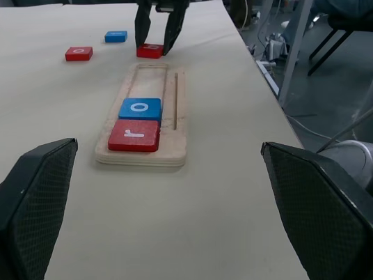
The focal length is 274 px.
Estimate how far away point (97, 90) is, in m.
0.275
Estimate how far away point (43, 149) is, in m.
0.082
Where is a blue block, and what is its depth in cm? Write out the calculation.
Position in the image: (116, 37)
Endpoints: (104, 36), (127, 36)
Span in pixels = 127 - 104 = 23 px
Physical span ≈ 3.3 cm
Depth = focal length · physical span / span in pixels = 274 · 3.3 / 23 = 39.3 cm
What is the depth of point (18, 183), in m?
0.065
